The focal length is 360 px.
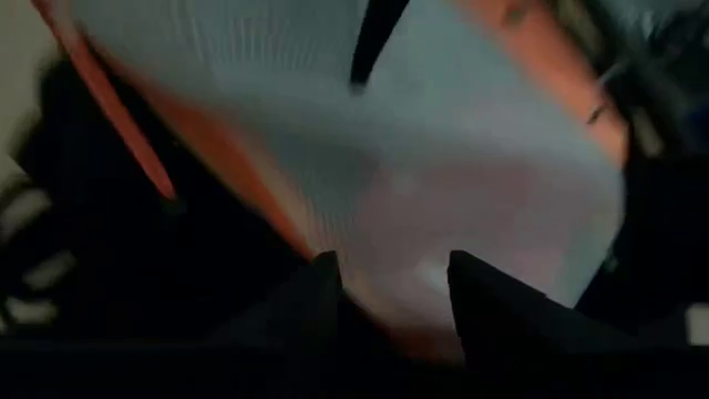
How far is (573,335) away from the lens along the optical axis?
0.190 feet

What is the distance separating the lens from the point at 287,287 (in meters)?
0.077

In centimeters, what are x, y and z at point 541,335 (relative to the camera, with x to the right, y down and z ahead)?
(3.1, 2.2, 5.9)

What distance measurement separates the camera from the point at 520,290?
0.248 feet

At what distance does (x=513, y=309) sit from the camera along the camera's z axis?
0.221 feet

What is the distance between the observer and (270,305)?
69 millimetres

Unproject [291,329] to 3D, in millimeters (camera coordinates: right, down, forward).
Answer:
(-11, 22, 60)

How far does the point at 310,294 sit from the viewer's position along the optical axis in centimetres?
7.4

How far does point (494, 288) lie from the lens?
0.076 meters

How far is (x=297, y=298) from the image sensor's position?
7.1 centimetres

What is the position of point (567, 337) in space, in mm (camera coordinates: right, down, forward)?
(34, 22, 57)

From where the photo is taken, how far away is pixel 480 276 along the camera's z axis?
0.271 feet
